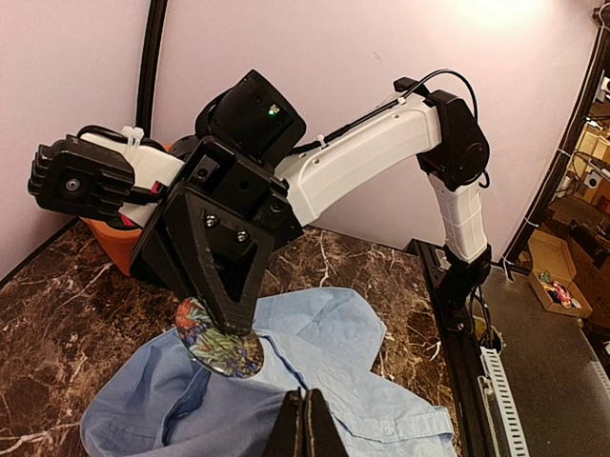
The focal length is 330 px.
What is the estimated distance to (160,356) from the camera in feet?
1.090

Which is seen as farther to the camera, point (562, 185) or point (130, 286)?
point (562, 185)

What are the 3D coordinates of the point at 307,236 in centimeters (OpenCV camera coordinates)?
(2.2, 1.4, 69.0)

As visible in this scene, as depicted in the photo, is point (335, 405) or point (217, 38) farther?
point (217, 38)

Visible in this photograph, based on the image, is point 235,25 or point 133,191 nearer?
point 133,191

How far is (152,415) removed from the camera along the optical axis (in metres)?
0.282

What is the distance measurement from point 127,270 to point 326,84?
0.533 m

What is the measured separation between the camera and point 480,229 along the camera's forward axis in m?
0.448

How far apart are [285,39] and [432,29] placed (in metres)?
0.312

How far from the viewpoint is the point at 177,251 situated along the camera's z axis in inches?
6.29

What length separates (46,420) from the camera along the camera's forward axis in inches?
9.45

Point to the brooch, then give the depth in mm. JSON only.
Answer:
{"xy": [217, 345], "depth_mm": 125}

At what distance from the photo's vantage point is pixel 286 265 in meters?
0.590

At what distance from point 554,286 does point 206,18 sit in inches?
43.79

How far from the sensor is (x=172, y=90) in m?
0.705

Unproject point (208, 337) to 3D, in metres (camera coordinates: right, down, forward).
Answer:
(-0.036, 0.044, 0.125)

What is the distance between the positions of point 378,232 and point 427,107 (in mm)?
531

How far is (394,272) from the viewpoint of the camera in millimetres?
650
